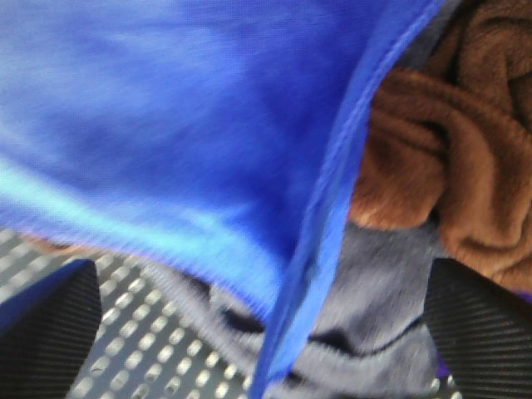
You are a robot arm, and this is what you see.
What lateral offset do the fingertips have to make up to be aligned with the brown fleecy cloth at x=449, y=166, in centimetres?

right by 6.5 centimetres

Estimate depth: the brown fleecy cloth at x=449, y=166. In centimetres, please.

approx. 14.4 centimetres

With 7 centimetres more along my pointing direction, would I still be short of the grey fleecy cloth at x=366, y=282?

no

So is the grey fleecy cloth at x=366, y=282 left of the fingers, or right of them?

right

The brown fleecy cloth at x=449, y=166 relative to the end effector axis, up/down, as seen from the wrist camera, in centimetres?

up by 2.6 centimetres

